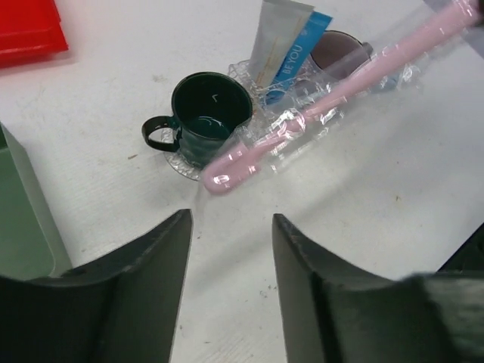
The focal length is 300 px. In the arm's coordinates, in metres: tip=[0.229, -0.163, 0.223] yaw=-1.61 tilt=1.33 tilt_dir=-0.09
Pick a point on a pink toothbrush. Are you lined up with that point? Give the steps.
Pink toothbrush: at (228, 172)
Going straight down, the gripper lands at: (197, 276)
Gap right in the image ≈ -0.005 m (measured in the arm's xy plane; from this camera angle, the point appears right of the landing spot)
Gap up in the image ≈ 0.019 m
Image right, in the arm's axes = (cos(yaw), sin(yaw)) = (cos(-1.61), sin(-1.61)) = (-0.039, -0.999)
Image up, in the arm's axes = (-sin(yaw), cos(yaw)) = (0.999, -0.039)
Move = gap right * image right + gap up * image up = -0.005 * (-0.039, -0.999) + 0.019 * (0.999, -0.039) = (0.019, 0.004) m
Goal = tip + move = (0.229, -0.163) + (0.019, 0.004) = (0.248, -0.159) m
Distance to move = sqrt(0.019^2 + 0.004^2) = 0.019 m
Lined up (within 0.02 m)? 0.019 < 0.02, so yes
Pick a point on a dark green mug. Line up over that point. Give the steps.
Dark green mug: at (210, 103)
Going straight down, the gripper lands at: (197, 276)
Gap right in the image ≈ -0.004 m
Gap up in the image ≈ 0.202 m
Image right, in the arm's axes = (cos(yaw), sin(yaw)) = (cos(-1.61), sin(-1.61)) = (-0.039, -0.999)
Image up, in the arm's axes = (-sin(yaw), cos(yaw)) = (0.999, -0.039)
Move = gap right * image right + gap up * image up = -0.004 * (-0.039, -0.999) + 0.202 * (0.999, -0.039) = (0.202, -0.004) m
Goal = tip + move = (0.229, -0.163) + (0.202, -0.004) = (0.431, -0.167) m
Distance to move = sqrt(0.202^2 + (-0.004)^2) = 0.202 m
Lined up before the move (within 0.02 m)? 0.202 >= 0.02, so no
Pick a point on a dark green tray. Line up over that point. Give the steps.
Dark green tray: at (32, 249)
Going straight down, the gripper lands at: (197, 276)
Gap right in the image ≈ -0.175 m
Gap up in the image ≈ 0.017 m
Image right, in the arm's axes = (cos(yaw), sin(yaw)) = (cos(-1.61), sin(-1.61)) = (-0.039, -0.999)
Image up, in the arm's axes = (-sin(yaw), cos(yaw)) = (0.999, -0.039)
Move = gap right * image right + gap up * image up = -0.175 * (-0.039, -0.999) + 0.017 * (0.999, -0.039) = (0.024, 0.174) m
Goal = tip + move = (0.229, -0.163) + (0.024, 0.174) = (0.253, 0.011) m
Distance to move = sqrt(0.024^2 + 0.174^2) = 0.176 m
Lined up before the move (within 0.02 m)? 0.176 >= 0.02, so no
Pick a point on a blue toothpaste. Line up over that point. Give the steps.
Blue toothpaste: at (310, 35)
Going straight down, the gripper lands at: (197, 276)
Gap right in the image ≈ 0.094 m
Gap up in the image ≈ 0.242 m
Image right, in the arm's axes = (cos(yaw), sin(yaw)) = (cos(-1.61), sin(-1.61)) = (-0.039, -0.999)
Image up, in the arm's axes = (-sin(yaw), cos(yaw)) = (0.999, -0.039)
Move = gap right * image right + gap up * image up = 0.094 * (-0.039, -0.999) + 0.242 * (0.999, -0.039) = (0.238, -0.103) m
Goal = tip + move = (0.229, -0.163) + (0.238, -0.103) = (0.467, -0.266) m
Distance to move = sqrt(0.238^2 + (-0.103)^2) = 0.259 m
Lined up before the move (within 0.02 m)? 0.259 >= 0.02, so no
